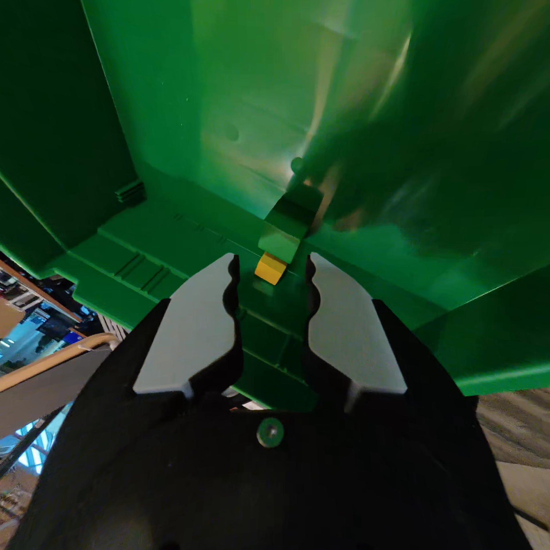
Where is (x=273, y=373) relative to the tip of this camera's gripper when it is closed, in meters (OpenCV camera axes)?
(0.000, 0.079, 0.018)

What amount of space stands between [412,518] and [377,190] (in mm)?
122

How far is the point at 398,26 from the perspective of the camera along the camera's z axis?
7.9 centimetres

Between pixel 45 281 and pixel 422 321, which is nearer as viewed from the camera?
pixel 422 321

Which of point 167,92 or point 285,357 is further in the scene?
point 285,357

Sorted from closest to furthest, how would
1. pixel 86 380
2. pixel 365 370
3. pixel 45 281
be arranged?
pixel 365 370, pixel 86 380, pixel 45 281

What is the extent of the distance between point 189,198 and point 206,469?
0.183 meters

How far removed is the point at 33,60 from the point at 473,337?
0.271 meters

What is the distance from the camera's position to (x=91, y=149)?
15.4cm

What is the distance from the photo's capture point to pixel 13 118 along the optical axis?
0.116m

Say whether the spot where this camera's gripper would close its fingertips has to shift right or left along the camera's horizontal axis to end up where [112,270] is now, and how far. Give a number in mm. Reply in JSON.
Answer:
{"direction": "left", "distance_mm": 122}

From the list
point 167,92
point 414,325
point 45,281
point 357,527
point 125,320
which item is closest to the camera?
point 357,527

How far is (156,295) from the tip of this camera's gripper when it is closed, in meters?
0.095

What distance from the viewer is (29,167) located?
131 mm

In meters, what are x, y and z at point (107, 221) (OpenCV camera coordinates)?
(-0.139, -0.044, 0.192)

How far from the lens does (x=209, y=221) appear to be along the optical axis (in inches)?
7.81

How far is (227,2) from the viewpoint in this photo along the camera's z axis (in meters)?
0.093

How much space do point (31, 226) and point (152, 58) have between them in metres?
0.125

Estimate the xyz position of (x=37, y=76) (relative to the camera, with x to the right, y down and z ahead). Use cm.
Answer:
(-11.9, -9.9, 11.5)

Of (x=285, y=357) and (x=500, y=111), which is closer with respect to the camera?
(x=500, y=111)

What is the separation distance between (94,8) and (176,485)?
20.0 cm

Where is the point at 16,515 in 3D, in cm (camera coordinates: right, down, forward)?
(-390.3, 362.7, 348.0)

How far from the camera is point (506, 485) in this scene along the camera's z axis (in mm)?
2441

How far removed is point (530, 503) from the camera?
249.1 cm

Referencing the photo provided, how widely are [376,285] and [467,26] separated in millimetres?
130

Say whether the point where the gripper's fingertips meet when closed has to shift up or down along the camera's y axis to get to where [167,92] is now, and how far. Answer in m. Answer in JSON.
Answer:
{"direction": "up", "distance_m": 0.093}

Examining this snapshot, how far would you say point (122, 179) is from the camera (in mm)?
184
